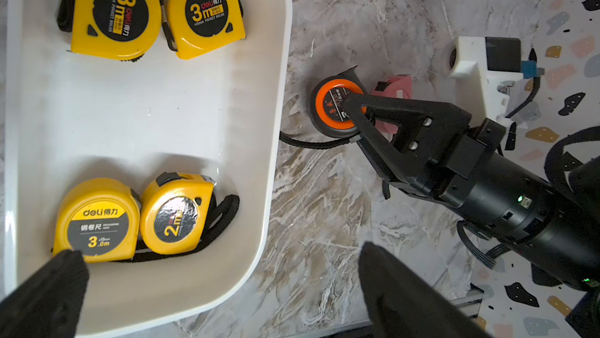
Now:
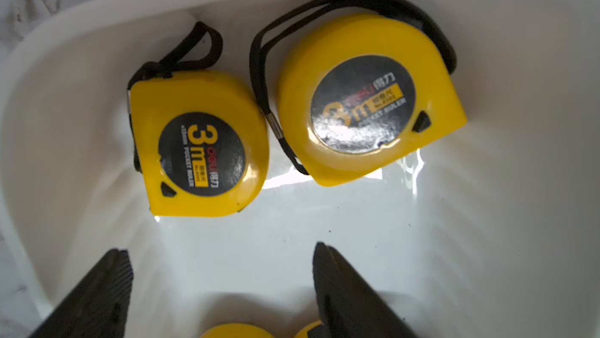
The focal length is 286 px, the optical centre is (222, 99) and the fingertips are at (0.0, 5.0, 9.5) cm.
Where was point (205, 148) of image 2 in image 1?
[126, 8]
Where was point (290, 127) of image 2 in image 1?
[173, 13]
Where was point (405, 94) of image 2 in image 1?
[224, 11]
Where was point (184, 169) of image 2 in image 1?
[108, 19]
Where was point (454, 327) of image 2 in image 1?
[238, 178]
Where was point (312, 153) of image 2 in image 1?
[181, 30]
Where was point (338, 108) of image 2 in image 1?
[197, 8]
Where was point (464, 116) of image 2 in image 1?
[244, 34]
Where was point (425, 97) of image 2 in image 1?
[231, 16]
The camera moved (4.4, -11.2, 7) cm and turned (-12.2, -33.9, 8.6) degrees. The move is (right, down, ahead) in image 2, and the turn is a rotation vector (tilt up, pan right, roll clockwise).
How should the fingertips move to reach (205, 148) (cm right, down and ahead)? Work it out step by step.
Same point in image 1: (126, 8)
Lens distortion: small
Without the rotation = (126, 8) rotated by (12.2, 33.9, -8.6) degrees = (281, -58)
Parallax in y = -58 - 148 = -206 px
Pixels from centre = -58 - 99 = -157 px
Depth = (focal length · move down - pixels from centre · move ahead) / parallax = (286 · (-11.2) - (-157) · 7) / (-206) = (-3203.2 - (-1099)) / (-206) = -2104.2 / (-206) = 10.2 cm
Right of the camera = (x - centre x) · depth / focal length = (205 - 222) · 10.2 / 286 = -0.6 cm
Down from the camera = (y - centre y) · depth / focal length = (148 - 99) · 10.2 / 286 = 1.7 cm
From the fingertips = (right, down, depth) - fingertips = (-0.6, 1.7, 10.2) - (0.0, 5.0, 9.5) = (-0.6, -3.3, 0.7) cm
Would closing now pinch that exact spot? no
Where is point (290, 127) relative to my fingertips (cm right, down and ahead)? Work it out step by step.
Same point in image 1: (173, 13)
Lens distortion: small
Without the rotation = (173, 13) rotated by (12.2, 33.9, -8.6) degrees = (333, -74)
Parallax in y = -74 - 127 = -201 px
Pixels from centre = -74 - 99 = -173 px
Depth = (focal length · move down - pixels from centre · move ahead) / parallax = (286 · (-11.2) - (-173) · 7) / (-201) = (-3203.2 - (-1211)) / (-201) = -1992.2 / (-201) = 9.9 cm
Right of the camera = (x - centre x) · depth / focal length = (290 - 222) · 9.9 / 286 = 2.4 cm
Down from the camera = (y - centre y) · depth / focal length = (127 - 99) · 9.9 / 286 = 1.0 cm
From the fingertips = (right, down, depth) - fingertips = (2.4, 1.0, 9.9) - (0.0, 5.0, 9.5) = (2.4, -4.0, 0.4) cm
Would closing now pinch that exact spot? no
